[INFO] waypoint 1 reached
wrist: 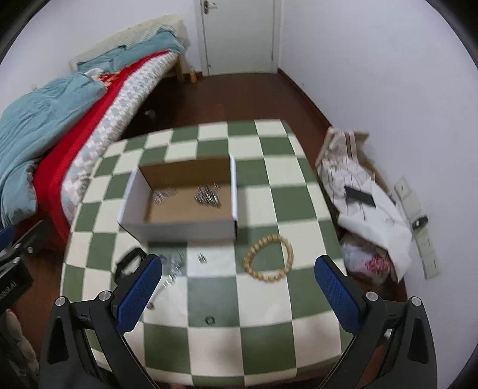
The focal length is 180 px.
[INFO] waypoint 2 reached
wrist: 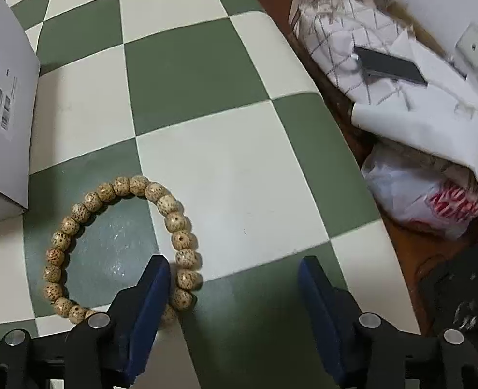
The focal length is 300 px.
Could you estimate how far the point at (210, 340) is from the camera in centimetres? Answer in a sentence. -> It's 11.4 centimetres away.
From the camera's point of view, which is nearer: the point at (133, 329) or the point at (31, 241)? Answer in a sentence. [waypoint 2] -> The point at (133, 329) is the nearer one.
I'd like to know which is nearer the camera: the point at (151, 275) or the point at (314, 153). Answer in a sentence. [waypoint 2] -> The point at (151, 275) is nearer the lens.
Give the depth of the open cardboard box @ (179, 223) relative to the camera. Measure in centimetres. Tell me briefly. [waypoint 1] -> Somewhere near 23.1 centimetres.
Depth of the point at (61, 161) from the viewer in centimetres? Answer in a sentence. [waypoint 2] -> The camera is 14.1 centimetres from the point at (61, 161).
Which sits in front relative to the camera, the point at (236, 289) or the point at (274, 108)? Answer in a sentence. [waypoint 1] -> The point at (236, 289) is nearer the lens.
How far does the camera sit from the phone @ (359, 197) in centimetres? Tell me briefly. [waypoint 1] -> 60.0 centimetres.
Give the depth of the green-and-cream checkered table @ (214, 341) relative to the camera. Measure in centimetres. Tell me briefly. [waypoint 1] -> Close to 20.3 centimetres.
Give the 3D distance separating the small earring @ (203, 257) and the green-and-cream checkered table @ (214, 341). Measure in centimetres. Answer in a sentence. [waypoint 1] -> It's about 12.9 centimetres.
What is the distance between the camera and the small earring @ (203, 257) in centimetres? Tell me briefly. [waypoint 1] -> Close to 27.1 centimetres.
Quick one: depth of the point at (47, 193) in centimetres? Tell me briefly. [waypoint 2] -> Looks like 13.5 centimetres.
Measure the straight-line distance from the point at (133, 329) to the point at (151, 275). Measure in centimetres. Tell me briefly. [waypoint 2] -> Close to 2.7 centimetres.
